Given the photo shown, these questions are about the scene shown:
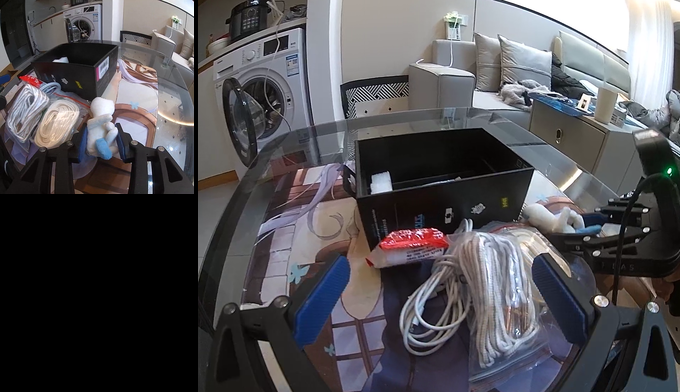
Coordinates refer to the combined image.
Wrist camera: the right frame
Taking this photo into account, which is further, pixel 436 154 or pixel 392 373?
pixel 436 154

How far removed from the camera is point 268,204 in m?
0.26

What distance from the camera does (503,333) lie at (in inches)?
4.58

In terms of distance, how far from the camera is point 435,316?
0.532 ft

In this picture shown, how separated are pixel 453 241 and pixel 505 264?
0.162ft

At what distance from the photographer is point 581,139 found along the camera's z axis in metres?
0.68

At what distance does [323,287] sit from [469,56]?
175.3cm

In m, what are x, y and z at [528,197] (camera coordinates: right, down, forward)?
(0.129, 0.002, 0.297)

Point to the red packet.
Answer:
[413, 246]

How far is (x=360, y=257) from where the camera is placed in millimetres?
206

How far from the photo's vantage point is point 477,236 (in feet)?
0.51

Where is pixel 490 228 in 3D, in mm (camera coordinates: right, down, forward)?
(56, 34, 228)

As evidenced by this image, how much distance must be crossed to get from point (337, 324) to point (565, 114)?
92.7 centimetres

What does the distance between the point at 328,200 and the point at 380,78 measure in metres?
1.50

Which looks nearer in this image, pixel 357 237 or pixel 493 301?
pixel 493 301

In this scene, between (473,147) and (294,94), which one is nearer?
(473,147)

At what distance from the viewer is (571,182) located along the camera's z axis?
34.3 centimetres

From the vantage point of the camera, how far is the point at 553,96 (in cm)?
86.4
